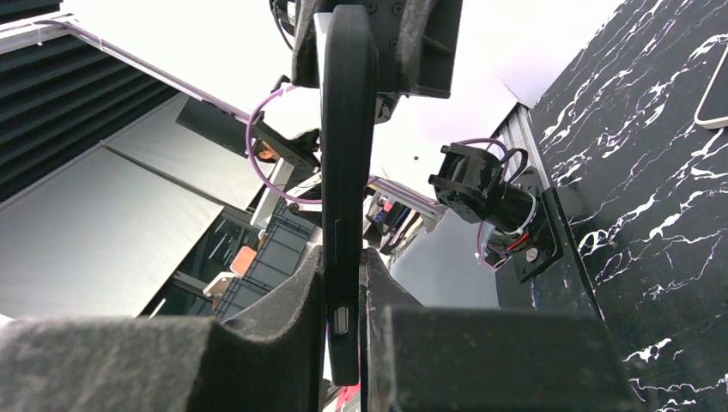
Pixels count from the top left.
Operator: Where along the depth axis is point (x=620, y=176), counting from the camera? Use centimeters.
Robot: ~39.7 centimeters
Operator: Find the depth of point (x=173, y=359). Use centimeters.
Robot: ~3.2 centimeters
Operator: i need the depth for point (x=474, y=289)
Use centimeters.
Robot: ~57.3 centimeters
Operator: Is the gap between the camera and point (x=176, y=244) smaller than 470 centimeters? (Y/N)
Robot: Y
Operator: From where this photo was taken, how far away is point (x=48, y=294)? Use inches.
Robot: ~91.0 inches
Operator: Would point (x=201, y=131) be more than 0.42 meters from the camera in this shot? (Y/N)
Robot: Y
